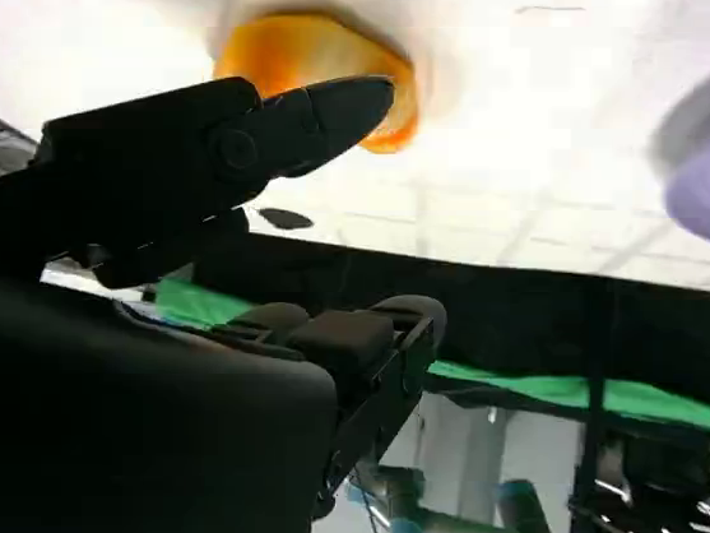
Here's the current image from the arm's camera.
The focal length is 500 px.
Q: How far off is point (400, 235) from whoever took this picture? Use millimeters.
A: 497
Q: Please compute the straight-line distance between point (485, 235) and point (601, 156). Use millimeters.
A: 173
Q: which of point (534, 471) and point (527, 198) does the camera see from farther away
A: point (534, 471)
Q: Between point (485, 235) and point (601, 156), which is nearer the lens?
A: point (601, 156)
Q: Find the distance between point (420, 217) and the camera. Use millimeters.
A: 436
